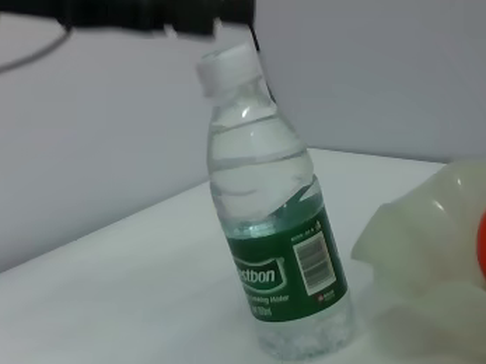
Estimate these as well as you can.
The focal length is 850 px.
Hey, how wide's the bottle?

2.4 in.

how long the bottle in real life

7.0 in.

In this picture, how far from the camera is the bottle?

18.1 in.

